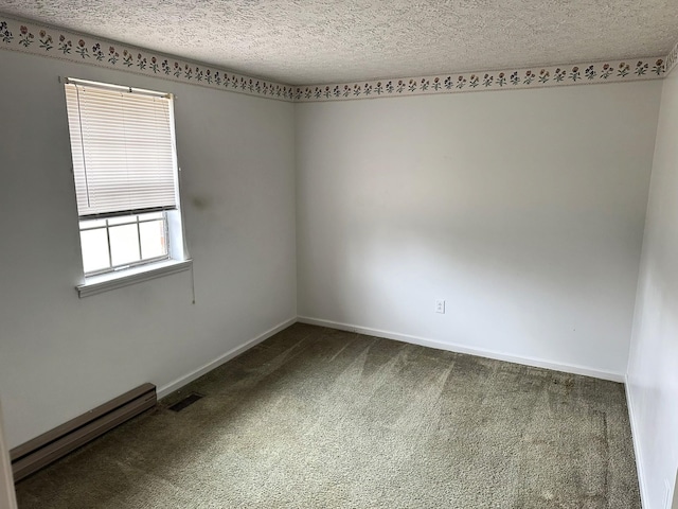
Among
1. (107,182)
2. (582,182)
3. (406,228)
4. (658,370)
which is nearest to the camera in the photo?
(658,370)

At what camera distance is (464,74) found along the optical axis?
3.45 metres

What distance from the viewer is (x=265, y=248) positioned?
3990 millimetres

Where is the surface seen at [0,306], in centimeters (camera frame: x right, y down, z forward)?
(-162, 25, 220)

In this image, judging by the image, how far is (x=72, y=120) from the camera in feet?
7.95

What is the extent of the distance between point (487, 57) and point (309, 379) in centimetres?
251

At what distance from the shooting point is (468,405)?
3.03 meters

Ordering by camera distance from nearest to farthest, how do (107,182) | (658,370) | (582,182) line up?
(658,370), (107,182), (582,182)

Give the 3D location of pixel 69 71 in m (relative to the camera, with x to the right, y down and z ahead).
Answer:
(-1.40, -0.95, 2.38)

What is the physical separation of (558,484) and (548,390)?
0.99 meters

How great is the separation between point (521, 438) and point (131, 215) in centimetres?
270

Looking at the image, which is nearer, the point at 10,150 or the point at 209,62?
the point at 10,150

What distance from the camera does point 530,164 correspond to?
11.0 feet

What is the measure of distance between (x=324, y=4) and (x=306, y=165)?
2384 millimetres

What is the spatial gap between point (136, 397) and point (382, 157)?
8.44ft

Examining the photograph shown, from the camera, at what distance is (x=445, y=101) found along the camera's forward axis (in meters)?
3.57

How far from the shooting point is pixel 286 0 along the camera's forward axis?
71.2 inches

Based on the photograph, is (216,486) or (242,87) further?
(242,87)

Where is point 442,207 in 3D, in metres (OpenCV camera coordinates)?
(0.84, -0.38, 3.71)

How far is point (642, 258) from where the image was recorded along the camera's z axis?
3068 millimetres

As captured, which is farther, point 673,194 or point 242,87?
point 242,87

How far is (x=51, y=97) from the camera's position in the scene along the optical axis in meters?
2.30

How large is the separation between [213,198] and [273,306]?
1.26 metres
